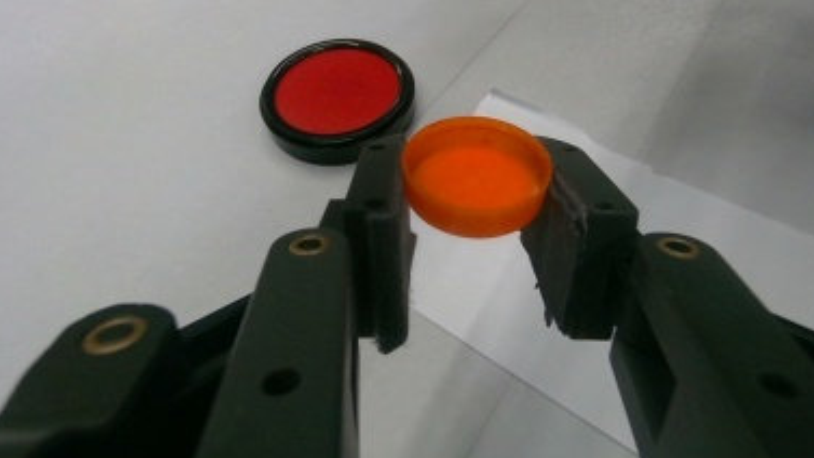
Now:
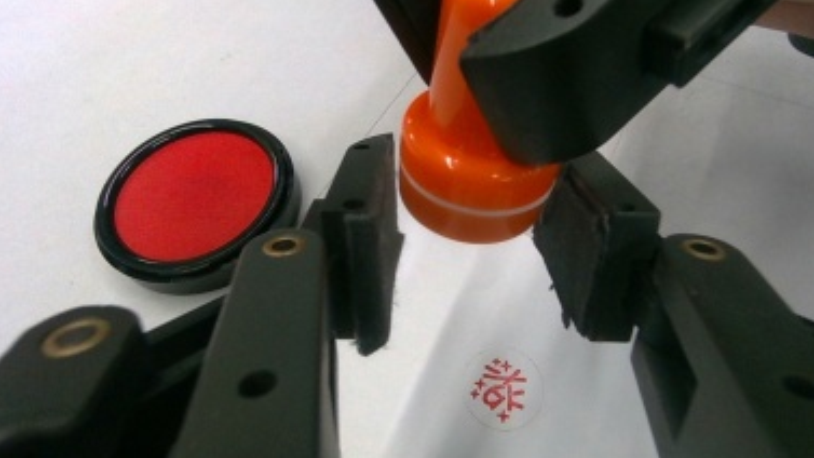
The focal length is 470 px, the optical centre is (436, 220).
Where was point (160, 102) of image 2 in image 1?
[299, 27]
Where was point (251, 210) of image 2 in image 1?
[382, 106]
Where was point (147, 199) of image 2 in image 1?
[300, 90]
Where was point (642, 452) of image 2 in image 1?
hidden
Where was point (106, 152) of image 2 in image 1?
[257, 59]
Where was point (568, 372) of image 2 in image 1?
hidden
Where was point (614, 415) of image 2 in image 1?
hidden
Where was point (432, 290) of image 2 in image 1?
hidden
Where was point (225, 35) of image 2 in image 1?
out of view
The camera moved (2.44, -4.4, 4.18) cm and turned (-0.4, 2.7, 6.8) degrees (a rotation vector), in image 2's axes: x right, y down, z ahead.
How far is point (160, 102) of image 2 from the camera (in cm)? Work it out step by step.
In image 1: (299, 27)
Lens distortion: small
With the camera's turn undone = (299, 27) rotated by (0.4, -2.7, -6.8) degrees = (252, 39)
Parallax in x = 252 - 160 = 92 px
Pixels from centre = 252 - 436 = -184 px
Depth = (focal length * move right - pixels from centre * move ahead) / parallax = (470 * 2.44 - (-184) * 4.18) / 92 = (1146.8 - (-769.12)) / 92 = 1915.92 / 92 = 20.8 cm
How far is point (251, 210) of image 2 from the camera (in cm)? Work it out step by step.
In image 1: (382, 106)
Lens distortion: small
With the camera's turn undone = (382, 106) rotated by (0.4, -2.7, -6.8) degrees = (346, 110)
Parallax in y = 110 - 210 = -100 px
Pixels from centre = 110 - 220 = -110 px
Depth = (focal length * move down - pixels from centre * move ahead) / parallax = (470 * (-4.4) - (-110) * 4.18) / (-100) = (-2068 - (-459.8)) / (-100) = -1608.2 / (-100) = 16.1 cm
